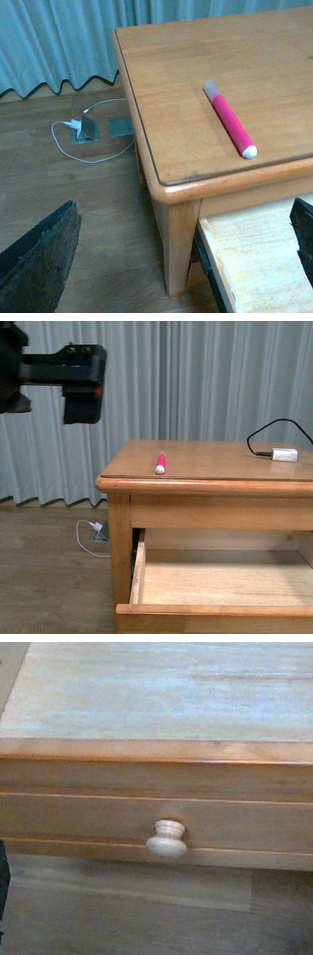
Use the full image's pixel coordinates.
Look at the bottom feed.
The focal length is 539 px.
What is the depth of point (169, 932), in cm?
63.8
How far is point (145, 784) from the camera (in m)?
0.307
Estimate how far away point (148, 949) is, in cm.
63.1
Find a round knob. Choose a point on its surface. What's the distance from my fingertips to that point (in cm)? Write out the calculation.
Where the fingertips would meet: pixel (216, 855), depth ≈ 10.0 cm
Round knob: pixel (167, 836), depth ≈ 33.5 cm
Forward = object depth - fingertip depth = 33.5 - 10.0 = 23.5 cm
Right of the fingertips ≈ -1.2 cm
Down from the fingertips ≈ 4.1 cm
Total distance = √(forward² + right² + down²) = √(23.5² + (-1.2)² + 4.1²) = 23.9 cm
